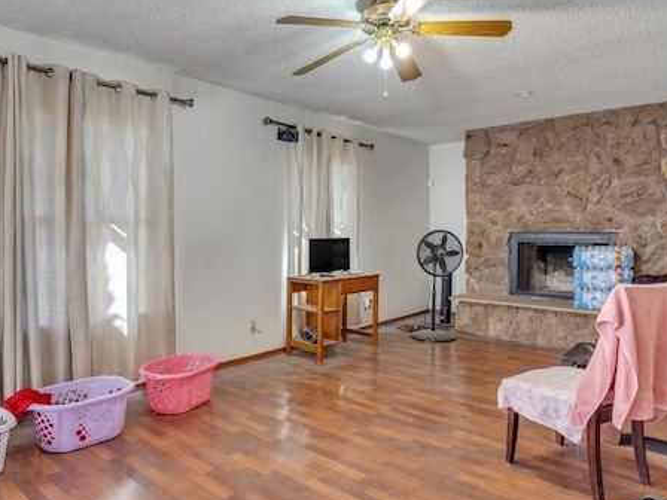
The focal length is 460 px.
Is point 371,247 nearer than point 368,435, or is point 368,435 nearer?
point 368,435

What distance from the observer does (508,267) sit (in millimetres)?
5313

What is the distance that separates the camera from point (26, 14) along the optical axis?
2437 mm

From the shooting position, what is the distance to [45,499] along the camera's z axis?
1881 millimetres

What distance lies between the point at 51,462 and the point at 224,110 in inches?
110

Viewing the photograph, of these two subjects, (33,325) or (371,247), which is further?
(371,247)

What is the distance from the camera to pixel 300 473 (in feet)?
7.05

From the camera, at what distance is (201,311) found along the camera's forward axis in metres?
3.66

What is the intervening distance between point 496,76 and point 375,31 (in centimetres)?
155

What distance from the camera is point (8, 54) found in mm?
2555

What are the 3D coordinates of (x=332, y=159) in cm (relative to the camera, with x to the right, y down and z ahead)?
(-2, -93, 479)

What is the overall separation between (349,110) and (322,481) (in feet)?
11.4

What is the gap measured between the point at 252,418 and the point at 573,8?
290 cm

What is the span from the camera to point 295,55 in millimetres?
3088

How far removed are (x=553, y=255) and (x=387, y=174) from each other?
2.07m

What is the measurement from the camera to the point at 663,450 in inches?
99.3

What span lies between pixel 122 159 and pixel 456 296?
3.73 metres

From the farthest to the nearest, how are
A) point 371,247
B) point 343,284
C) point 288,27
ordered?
point 371,247
point 343,284
point 288,27

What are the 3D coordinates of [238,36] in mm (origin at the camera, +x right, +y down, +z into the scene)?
(-578, -1292, 2763)

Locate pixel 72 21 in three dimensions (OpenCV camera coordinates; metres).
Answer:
(-1.48, -1.30, 2.53)

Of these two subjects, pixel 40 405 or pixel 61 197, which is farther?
pixel 61 197

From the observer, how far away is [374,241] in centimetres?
557

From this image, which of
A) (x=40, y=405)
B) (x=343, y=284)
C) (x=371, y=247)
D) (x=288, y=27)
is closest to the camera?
(x=40, y=405)
